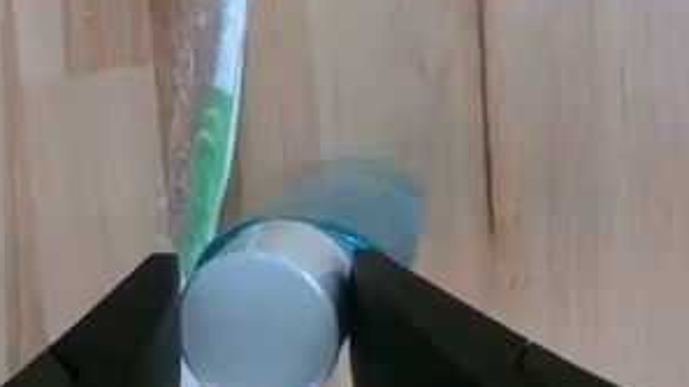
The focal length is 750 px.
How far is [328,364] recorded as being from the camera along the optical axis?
0.333 feet

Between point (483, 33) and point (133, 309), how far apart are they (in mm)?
117

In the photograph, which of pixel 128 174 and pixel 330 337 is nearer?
pixel 330 337

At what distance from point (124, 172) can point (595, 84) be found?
118 millimetres

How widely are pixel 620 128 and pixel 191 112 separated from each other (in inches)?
3.86

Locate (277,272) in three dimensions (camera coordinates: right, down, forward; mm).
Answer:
(-9, 10, 99)

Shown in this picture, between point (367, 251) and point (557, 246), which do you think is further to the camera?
point (557, 246)

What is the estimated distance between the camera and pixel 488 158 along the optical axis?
179 millimetres

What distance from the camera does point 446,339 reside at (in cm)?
8.4

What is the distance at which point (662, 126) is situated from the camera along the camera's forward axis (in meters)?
0.170

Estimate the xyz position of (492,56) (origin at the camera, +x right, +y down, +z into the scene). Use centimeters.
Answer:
(3.2, -3.1, 17.6)

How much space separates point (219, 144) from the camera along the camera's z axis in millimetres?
187

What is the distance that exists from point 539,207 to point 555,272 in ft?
0.048

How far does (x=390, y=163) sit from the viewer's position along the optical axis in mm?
184

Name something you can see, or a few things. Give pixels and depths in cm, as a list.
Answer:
- small blue bottle [272, 309]: 9.9 cm
- green toothbrush [214, 130]: 18.6 cm

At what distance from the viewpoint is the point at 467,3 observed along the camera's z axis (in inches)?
6.92

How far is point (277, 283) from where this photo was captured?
9.9 centimetres
